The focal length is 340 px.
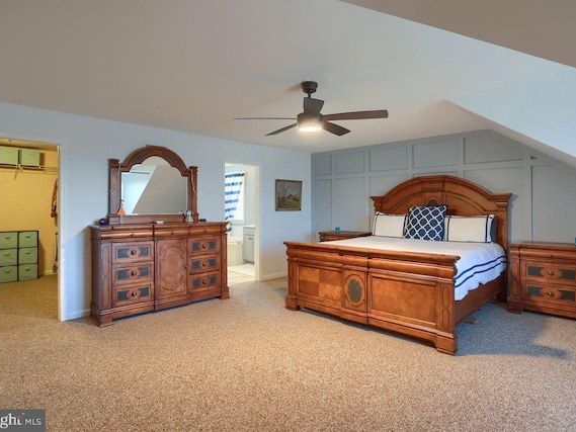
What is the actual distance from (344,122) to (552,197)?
2745mm

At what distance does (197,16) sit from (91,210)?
311 cm

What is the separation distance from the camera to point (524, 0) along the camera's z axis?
0.95 m

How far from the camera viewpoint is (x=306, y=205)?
6.74m

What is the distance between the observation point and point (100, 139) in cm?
426

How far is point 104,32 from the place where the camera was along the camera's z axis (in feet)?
7.07

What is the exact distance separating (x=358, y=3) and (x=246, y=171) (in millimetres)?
6781

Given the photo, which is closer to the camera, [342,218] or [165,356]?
[165,356]

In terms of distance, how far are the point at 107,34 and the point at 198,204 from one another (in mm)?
3090

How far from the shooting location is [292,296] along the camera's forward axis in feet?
13.9

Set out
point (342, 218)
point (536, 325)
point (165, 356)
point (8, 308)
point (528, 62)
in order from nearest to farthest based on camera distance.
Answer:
point (528, 62) → point (165, 356) → point (536, 325) → point (8, 308) → point (342, 218)

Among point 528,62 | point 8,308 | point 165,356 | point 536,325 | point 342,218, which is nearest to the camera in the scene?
point 528,62

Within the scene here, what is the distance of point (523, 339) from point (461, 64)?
8.41 feet

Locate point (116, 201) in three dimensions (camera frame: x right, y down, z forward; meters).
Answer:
(-2.13, -0.18, 4.37)

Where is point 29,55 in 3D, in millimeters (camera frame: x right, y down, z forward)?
(-1808, -1129, 2479)

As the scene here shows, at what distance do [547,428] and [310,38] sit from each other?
271 centimetres

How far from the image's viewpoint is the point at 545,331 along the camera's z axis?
3.36 meters

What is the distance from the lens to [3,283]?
582 centimetres

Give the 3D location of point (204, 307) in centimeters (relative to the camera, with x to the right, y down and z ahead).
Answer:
(-106, 117, 447)

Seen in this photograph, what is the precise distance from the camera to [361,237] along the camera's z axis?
5284mm

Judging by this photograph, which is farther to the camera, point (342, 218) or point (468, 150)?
point (342, 218)

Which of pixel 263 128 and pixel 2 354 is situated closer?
pixel 2 354

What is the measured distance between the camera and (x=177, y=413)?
7.07 ft
